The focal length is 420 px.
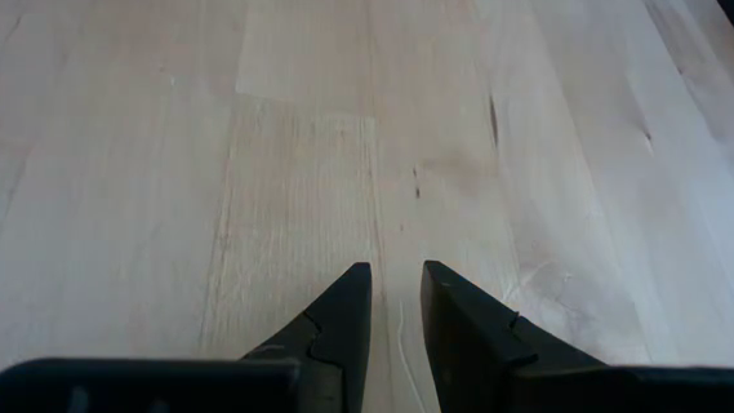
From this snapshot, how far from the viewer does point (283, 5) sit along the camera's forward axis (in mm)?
149

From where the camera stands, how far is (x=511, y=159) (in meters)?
0.15

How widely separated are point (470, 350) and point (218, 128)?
0.300ft

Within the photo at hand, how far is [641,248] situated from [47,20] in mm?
207

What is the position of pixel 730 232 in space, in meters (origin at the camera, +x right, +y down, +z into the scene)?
(0.151, 0.011, 0.174)

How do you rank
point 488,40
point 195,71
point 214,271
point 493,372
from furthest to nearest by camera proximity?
1. point 488,40
2. point 195,71
3. point 214,271
4. point 493,372

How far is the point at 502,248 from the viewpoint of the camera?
0.13m

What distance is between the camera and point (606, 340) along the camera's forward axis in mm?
129

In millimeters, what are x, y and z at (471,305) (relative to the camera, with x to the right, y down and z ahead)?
(19, 18, 78)

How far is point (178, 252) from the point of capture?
10.1 centimetres

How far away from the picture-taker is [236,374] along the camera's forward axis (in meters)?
0.03

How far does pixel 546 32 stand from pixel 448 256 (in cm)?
13.4

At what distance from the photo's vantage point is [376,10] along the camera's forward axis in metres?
0.16

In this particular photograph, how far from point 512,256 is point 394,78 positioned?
0.07m

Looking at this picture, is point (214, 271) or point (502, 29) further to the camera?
point (502, 29)

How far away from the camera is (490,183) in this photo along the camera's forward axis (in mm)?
143

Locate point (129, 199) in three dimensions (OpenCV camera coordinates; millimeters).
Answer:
(-59, -2, 103)

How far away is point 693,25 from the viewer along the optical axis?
0.844 ft

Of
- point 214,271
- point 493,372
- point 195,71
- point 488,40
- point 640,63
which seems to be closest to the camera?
point 493,372

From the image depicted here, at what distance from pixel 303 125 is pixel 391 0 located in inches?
3.10

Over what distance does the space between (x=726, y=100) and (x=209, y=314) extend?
0.28 metres

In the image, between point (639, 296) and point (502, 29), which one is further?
point (502, 29)

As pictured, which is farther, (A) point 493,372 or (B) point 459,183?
(B) point 459,183
